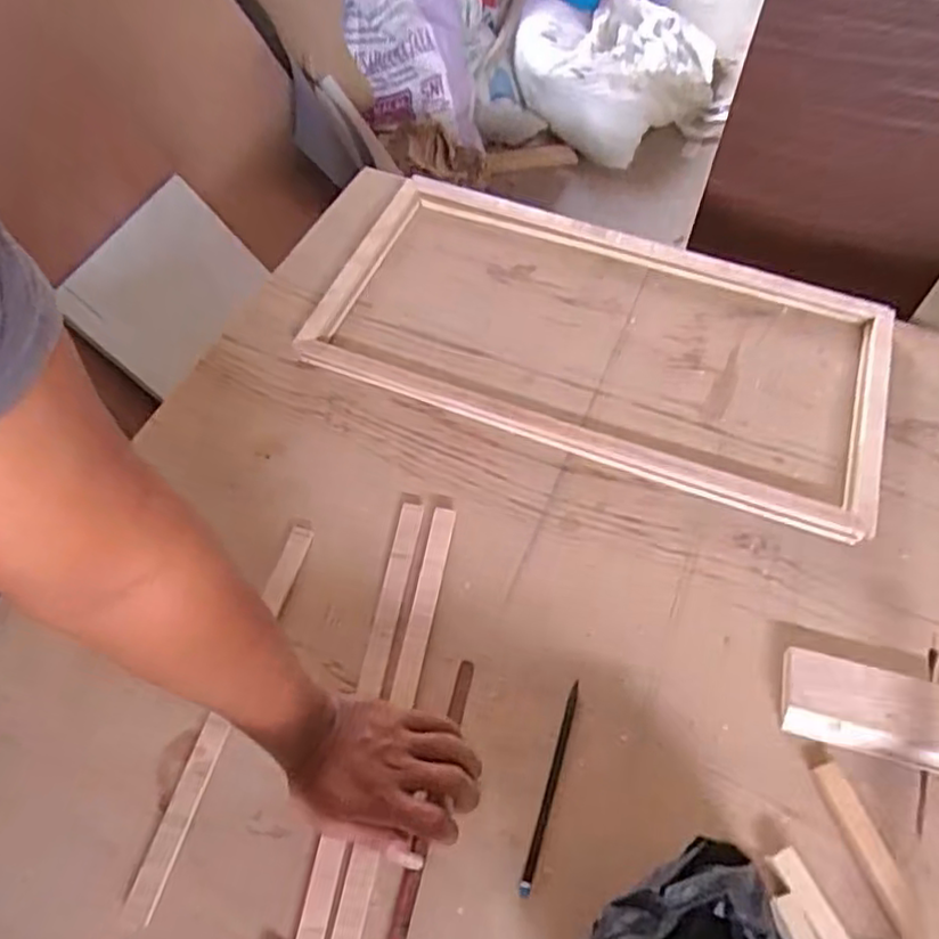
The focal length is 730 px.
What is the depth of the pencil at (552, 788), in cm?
60.9
